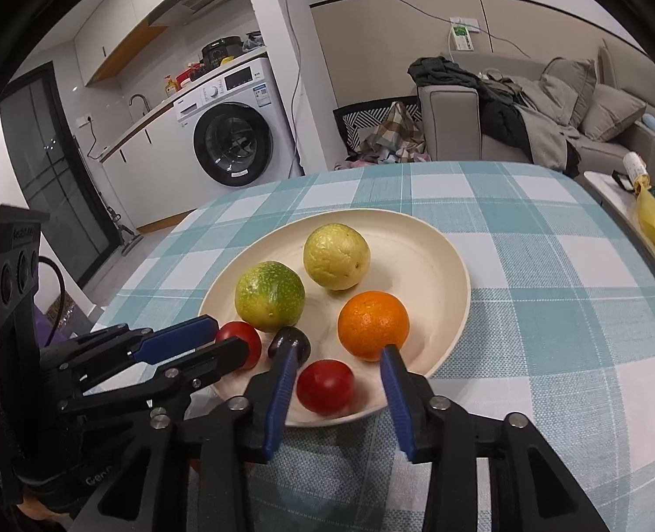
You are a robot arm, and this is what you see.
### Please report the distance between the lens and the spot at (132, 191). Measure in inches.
60.8

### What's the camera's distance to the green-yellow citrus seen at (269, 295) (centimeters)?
15.0

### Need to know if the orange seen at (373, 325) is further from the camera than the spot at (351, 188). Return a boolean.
false

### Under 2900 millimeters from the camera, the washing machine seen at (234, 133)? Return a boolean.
true

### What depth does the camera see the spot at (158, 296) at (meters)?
0.259

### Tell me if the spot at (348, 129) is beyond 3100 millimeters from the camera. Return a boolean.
false

